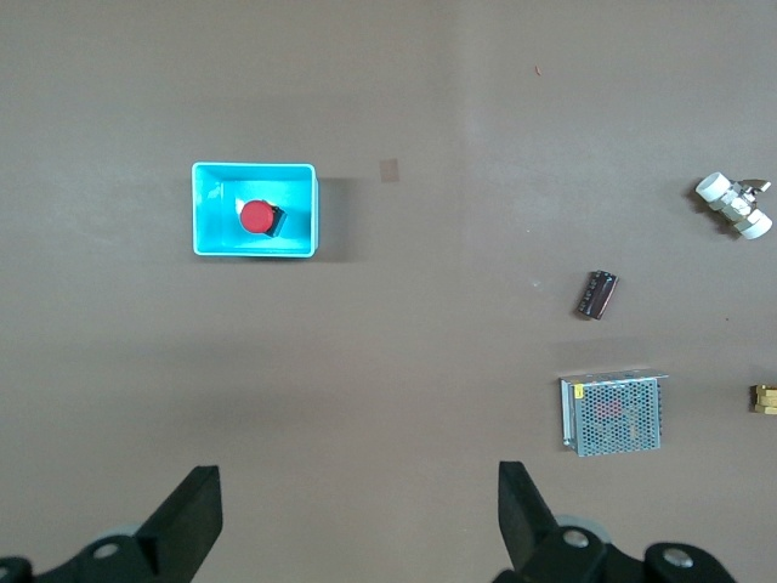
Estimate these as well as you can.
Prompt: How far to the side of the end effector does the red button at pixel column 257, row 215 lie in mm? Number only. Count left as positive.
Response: +146

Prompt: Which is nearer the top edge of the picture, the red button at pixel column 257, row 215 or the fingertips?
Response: the red button at pixel column 257, row 215

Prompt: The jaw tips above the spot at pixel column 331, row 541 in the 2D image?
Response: yes

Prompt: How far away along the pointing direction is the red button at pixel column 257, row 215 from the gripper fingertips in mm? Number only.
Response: 392

